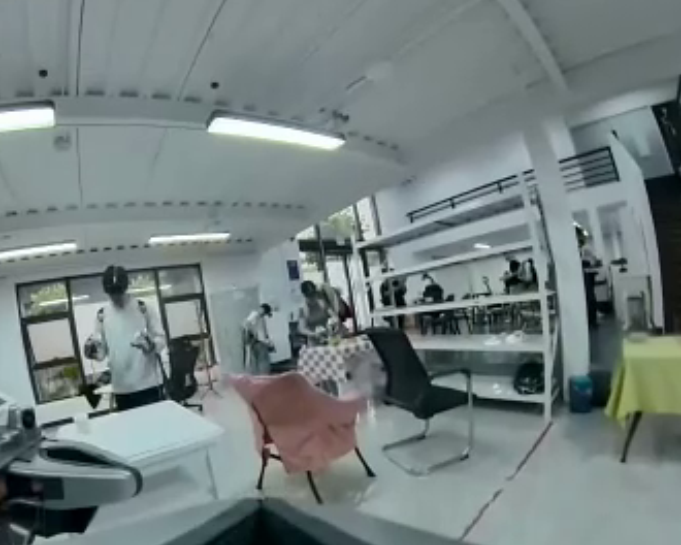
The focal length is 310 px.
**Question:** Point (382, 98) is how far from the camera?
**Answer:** 2.71 m

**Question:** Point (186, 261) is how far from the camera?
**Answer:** 4.60 m

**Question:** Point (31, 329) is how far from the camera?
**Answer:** 3.25 m

